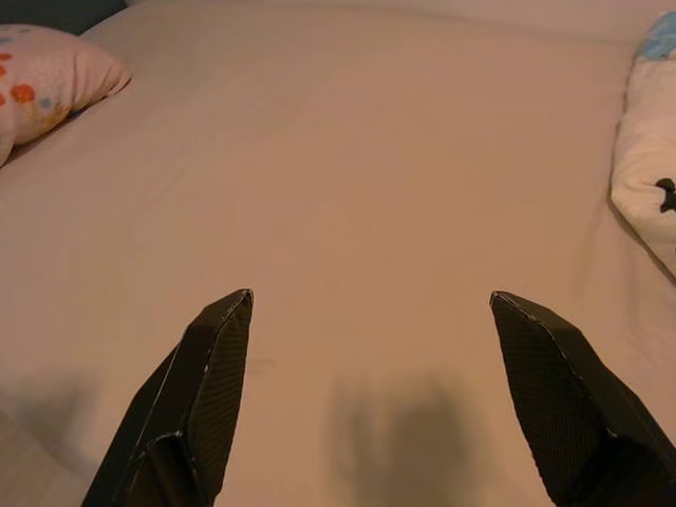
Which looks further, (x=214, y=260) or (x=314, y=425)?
(x=214, y=260)

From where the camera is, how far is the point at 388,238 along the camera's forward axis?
43.2cm

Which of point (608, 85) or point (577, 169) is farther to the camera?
point (608, 85)

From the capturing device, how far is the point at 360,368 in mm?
344

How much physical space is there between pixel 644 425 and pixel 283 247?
0.384m

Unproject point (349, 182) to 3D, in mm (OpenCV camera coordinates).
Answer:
(13, -77, 497)

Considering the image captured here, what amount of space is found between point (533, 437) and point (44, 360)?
0.420 metres

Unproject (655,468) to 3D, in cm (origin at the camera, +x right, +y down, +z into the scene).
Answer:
(4.6, 3.2, 6.4)

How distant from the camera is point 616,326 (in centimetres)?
36.1

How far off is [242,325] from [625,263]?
0.412 meters

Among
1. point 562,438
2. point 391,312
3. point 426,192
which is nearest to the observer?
point 562,438

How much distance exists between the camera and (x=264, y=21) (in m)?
0.868

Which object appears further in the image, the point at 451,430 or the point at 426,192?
the point at 426,192

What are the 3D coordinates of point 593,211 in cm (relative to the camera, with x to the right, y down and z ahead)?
(25.8, -3.8, 43.6)

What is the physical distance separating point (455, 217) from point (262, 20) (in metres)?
0.666

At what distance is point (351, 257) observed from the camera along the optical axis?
419 mm

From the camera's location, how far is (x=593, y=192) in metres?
0.452

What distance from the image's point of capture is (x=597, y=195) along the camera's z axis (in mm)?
449

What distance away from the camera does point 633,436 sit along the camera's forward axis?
0.212 ft

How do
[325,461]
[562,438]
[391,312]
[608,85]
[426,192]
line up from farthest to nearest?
[608,85] > [426,192] > [391,312] > [325,461] > [562,438]

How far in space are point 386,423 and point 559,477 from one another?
25.5 centimetres

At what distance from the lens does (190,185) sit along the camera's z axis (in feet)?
1.724

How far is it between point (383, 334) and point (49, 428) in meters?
0.274
